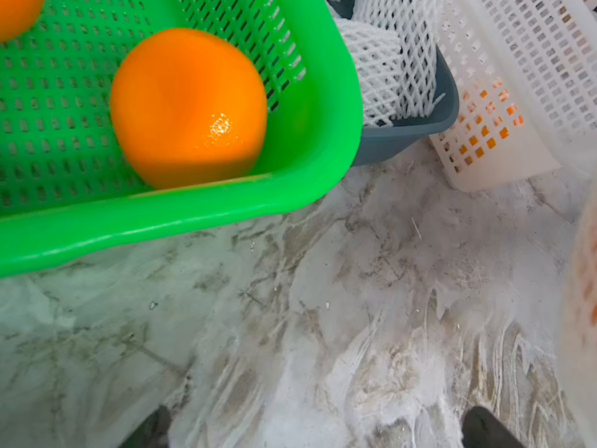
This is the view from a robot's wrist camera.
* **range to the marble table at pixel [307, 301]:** 234 mm.
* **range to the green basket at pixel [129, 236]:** 107 mm.
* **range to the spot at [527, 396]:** 291 mm.
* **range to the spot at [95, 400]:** 170 mm.
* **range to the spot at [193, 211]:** 117 mm.
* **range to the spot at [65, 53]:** 215 mm.
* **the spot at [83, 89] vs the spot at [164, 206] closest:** The spot at [164, 206].
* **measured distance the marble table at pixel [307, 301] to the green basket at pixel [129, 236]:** 142 mm.
